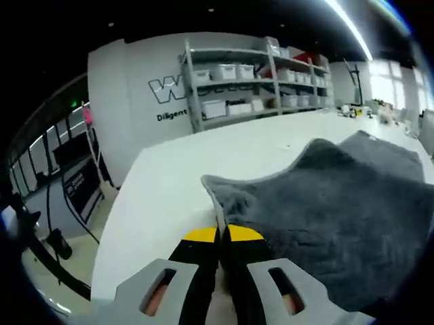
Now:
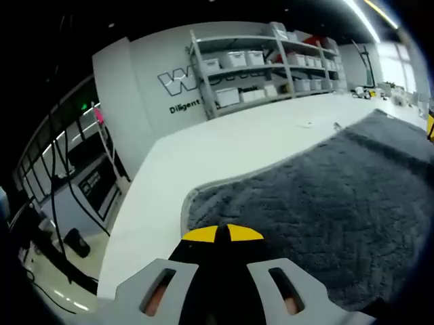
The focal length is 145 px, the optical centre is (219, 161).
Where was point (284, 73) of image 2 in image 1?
[272, 88]
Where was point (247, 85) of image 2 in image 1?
[234, 98]
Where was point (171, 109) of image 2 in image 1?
[158, 116]
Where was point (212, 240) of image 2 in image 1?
on the gripper
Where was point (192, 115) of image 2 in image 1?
[178, 125]
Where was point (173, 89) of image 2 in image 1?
[162, 97]
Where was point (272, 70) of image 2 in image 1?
[261, 85]
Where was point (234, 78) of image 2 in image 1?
[222, 91]
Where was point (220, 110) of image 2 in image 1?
[206, 122]
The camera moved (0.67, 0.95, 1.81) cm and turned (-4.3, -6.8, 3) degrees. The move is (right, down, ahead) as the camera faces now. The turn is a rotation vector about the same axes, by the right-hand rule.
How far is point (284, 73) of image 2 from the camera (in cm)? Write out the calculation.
In image 1: (272, 88)
Lens distortion: too large to triangulate
Estimated depth ≈ 253.6 cm
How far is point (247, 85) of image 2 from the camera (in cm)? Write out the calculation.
In image 1: (234, 98)
Lens distortion: too large to triangulate
Estimated depth ≈ 247.4 cm
